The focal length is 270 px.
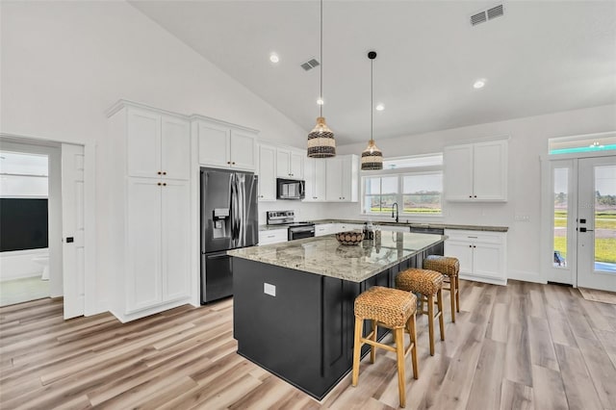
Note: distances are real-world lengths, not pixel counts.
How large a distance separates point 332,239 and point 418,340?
53.5 inches

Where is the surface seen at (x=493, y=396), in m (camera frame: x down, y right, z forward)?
(1.37, 1.32, 1.95)

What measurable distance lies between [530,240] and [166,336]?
219 inches

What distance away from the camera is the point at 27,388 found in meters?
2.05

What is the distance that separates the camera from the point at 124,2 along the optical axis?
142 inches

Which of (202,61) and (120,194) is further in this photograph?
(202,61)

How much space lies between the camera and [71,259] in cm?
333

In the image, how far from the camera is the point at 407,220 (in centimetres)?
581

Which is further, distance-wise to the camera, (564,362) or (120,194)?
(120,194)

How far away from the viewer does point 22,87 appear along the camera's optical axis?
116 inches

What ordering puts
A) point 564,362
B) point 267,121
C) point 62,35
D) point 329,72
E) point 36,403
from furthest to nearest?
point 267,121, point 329,72, point 62,35, point 564,362, point 36,403

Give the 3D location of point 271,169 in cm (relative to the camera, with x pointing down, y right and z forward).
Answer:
(-68, -69, 523)

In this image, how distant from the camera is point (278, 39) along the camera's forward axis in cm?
380

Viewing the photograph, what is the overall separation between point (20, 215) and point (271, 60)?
5.14m

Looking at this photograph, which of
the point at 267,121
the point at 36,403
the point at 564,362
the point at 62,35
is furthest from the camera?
the point at 267,121

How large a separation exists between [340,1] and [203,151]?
2462mm

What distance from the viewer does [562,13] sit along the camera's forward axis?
2.86 meters

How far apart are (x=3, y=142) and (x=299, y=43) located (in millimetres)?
3870

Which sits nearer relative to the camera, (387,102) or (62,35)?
(62,35)

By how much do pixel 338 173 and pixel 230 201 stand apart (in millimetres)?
3149

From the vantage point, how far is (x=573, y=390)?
2.01 metres

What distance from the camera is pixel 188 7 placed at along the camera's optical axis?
3.54m

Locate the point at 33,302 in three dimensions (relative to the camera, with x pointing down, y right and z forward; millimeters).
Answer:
(1328, -3734, 3699)
